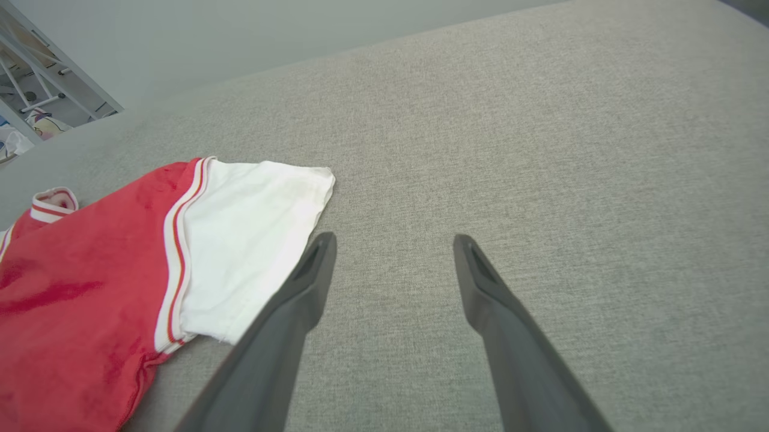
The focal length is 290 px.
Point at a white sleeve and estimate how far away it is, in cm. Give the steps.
Location: (252, 216)
Edges: (193, 332), (278, 163)
Apparent span = sqrt((278 - 193)^2 + (332 - 163)^2) = 189 px
Real span ≈ 13.0 cm
Depth = focal length * real span / apparent span = 290 * 13.0 / 189 = 19.9 cm
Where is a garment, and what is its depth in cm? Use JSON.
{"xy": [103, 261], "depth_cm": 20.8}
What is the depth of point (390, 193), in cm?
20.7
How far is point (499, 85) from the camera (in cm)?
24.9
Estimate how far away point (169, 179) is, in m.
0.242
